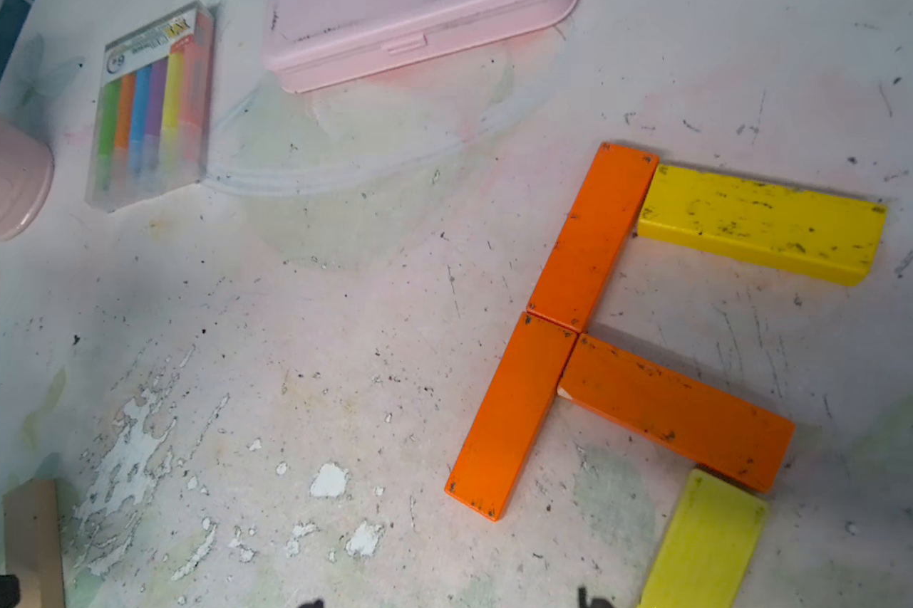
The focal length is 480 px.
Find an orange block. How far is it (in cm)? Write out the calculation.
Location: (676, 411)
Endpoints: (659, 444), (690, 378)
Apparent size = √((690 - 659)² + (444 - 378)²) = 73 px
Actual size ≈ 3.0 cm
Distance from the camera = focal length · actual size / apparent size = 480 · 3.0 / 73 = 19.7 cm
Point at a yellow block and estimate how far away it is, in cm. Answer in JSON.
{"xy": [765, 222], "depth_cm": 20.8}
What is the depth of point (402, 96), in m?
0.311
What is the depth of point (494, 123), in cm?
28.3
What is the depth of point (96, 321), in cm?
35.9
